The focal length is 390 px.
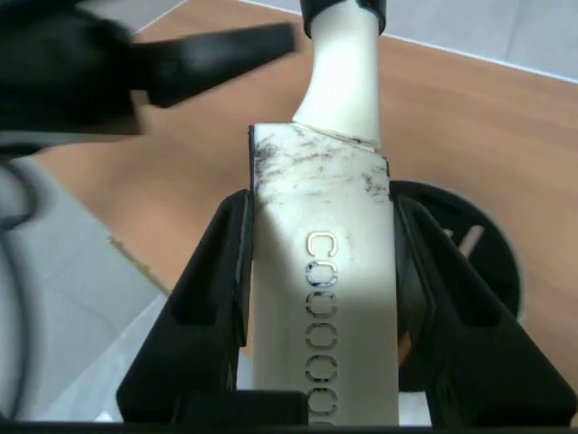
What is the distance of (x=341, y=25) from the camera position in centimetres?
12.8

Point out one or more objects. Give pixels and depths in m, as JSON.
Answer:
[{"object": "blade", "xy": [325, 253], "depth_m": 0.117}]

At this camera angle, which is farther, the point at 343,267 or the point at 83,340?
the point at 83,340

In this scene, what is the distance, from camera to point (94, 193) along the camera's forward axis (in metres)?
0.674

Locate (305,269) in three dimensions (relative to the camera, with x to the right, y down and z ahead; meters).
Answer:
(0.005, 0.015, 0.116)

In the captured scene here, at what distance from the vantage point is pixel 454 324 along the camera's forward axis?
0.269ft

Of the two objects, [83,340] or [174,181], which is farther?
[83,340]

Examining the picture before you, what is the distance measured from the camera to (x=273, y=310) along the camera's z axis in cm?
11.6

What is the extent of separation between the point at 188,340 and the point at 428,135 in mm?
576

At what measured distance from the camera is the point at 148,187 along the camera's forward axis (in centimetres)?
64.9

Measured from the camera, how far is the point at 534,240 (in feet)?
1.481

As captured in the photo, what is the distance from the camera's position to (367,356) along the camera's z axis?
114 millimetres

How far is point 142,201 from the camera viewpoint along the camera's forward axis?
2.074ft

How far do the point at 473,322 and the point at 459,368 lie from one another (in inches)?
0.63

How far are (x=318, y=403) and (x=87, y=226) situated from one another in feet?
3.689

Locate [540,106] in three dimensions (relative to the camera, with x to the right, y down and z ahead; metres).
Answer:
(0.372, -0.164, 0.576)

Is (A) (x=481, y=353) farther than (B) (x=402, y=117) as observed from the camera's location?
No

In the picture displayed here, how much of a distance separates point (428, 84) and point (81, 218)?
92.1cm
